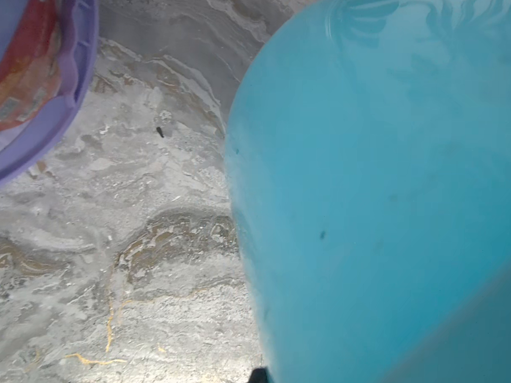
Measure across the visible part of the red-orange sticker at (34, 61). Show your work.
Actual size ≈ 5.8 cm
Endpoints: (3, 130), (57, 13)
Size in the image = √((57 − 3)² + (130 − 13)²) = 129 px
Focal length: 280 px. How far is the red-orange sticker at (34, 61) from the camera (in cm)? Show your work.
Depth = focal length × actual size / size in the image = 280 × 5.8 / 129 = 12.6 cm
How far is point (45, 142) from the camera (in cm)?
14.3
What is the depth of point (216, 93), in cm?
25.8
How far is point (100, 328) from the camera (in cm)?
23.4
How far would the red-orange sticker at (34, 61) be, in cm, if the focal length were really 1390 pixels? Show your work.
Depth = focal length × actual size / size in the image = 1390 × 5.8 / 129 = 62.5 cm
